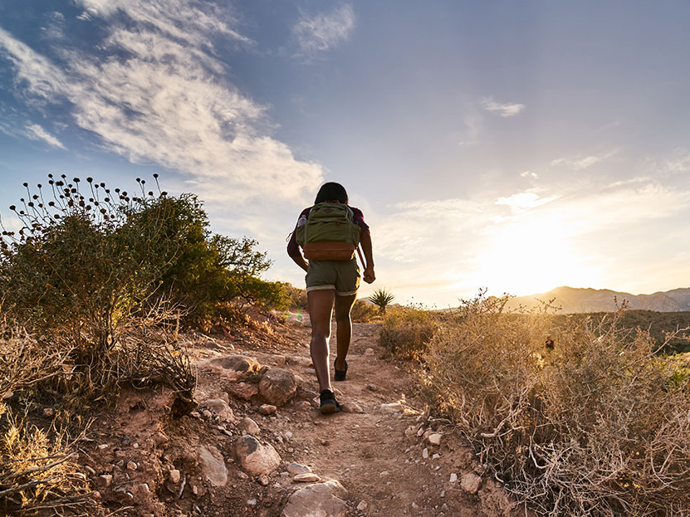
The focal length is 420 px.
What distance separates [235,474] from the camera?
2.95m

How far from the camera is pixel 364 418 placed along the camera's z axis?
4.16 metres

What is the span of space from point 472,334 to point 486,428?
0.75m

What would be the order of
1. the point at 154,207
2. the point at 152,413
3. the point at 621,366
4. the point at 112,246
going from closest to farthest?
the point at 621,366, the point at 152,413, the point at 112,246, the point at 154,207

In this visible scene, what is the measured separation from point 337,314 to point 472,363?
6.34ft

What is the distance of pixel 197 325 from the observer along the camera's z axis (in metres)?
7.62

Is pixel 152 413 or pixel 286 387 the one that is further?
pixel 286 387

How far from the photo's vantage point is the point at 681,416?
7.34 ft

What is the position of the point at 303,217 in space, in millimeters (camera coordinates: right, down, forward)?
(-367, -415, 4531)

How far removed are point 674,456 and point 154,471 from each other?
2897 millimetres

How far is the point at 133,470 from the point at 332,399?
1899 millimetres

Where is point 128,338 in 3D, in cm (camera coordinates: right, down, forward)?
(-133, 52, 304)

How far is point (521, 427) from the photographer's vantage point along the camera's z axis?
229 centimetres

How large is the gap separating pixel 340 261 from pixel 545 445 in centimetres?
259

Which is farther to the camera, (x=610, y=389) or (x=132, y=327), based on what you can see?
(x=132, y=327)

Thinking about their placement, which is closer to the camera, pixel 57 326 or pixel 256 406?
pixel 57 326

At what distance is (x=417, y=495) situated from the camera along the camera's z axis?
2.71m

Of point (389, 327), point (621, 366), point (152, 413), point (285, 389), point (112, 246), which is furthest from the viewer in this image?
point (389, 327)

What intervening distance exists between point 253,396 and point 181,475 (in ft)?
4.38

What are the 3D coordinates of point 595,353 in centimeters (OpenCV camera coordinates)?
(160, 61, 244)

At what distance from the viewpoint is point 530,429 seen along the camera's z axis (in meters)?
2.53

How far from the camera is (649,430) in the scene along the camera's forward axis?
221 centimetres

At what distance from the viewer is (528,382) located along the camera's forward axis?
2516 millimetres
